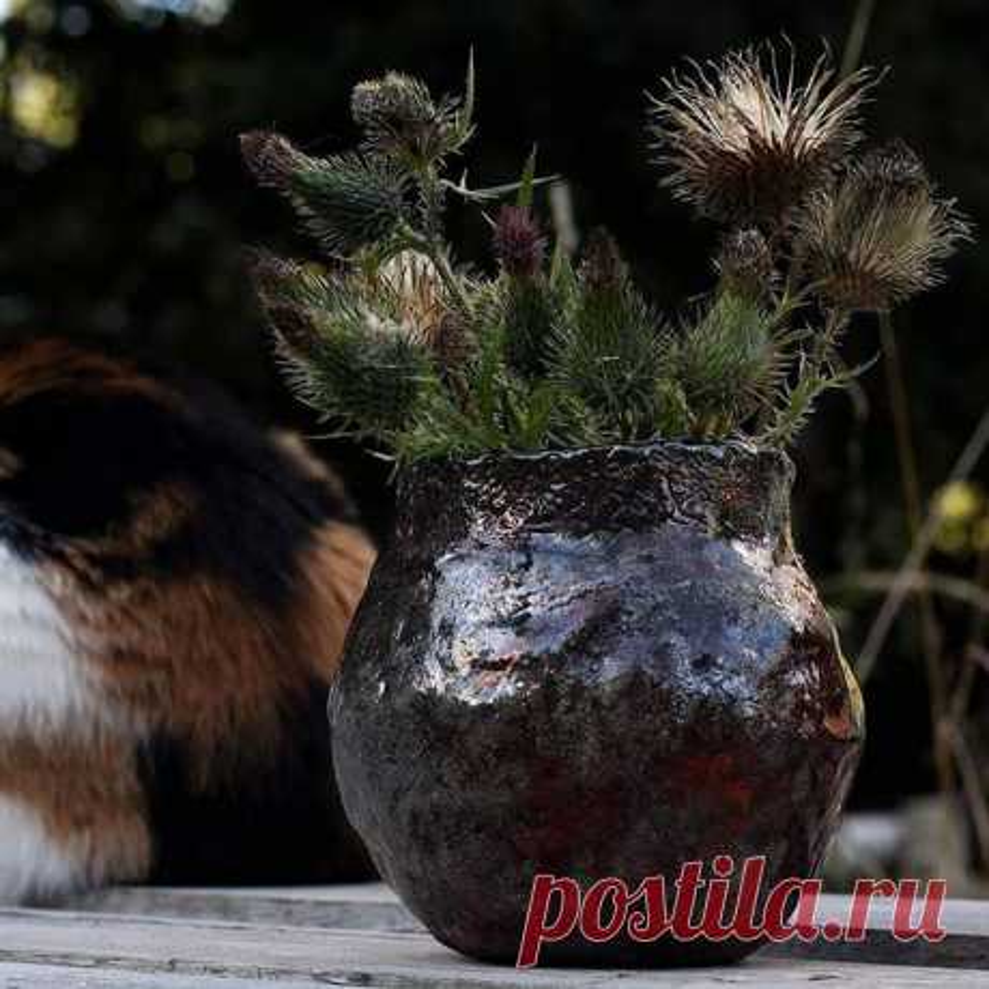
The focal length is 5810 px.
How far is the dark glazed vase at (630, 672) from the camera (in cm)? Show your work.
Edges: (330, 702), (864, 706)
Real size ~ 12.4 cm
Apparent size = sqrt((864 - 330)**2 + (706 - 702)**2) = 534 px
Distance from the camera = focal length * real size / apparent size = 5810 * 12.4 / 534 = 134.9 cm
